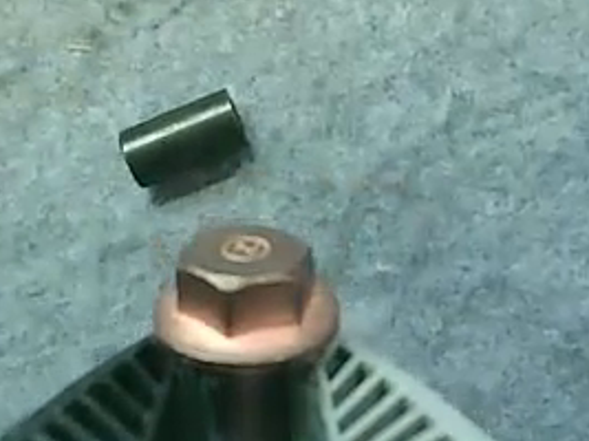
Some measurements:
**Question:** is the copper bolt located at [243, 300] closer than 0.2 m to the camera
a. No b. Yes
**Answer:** b

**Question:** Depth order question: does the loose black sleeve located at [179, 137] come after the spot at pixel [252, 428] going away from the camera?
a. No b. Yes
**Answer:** b

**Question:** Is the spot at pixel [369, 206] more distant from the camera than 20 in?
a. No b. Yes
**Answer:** a

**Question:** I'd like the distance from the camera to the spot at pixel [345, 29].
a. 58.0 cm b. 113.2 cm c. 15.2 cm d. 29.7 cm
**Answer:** d

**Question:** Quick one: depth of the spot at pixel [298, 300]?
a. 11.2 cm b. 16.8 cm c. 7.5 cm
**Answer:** a

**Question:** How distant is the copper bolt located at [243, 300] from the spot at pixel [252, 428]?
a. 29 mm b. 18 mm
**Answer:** b

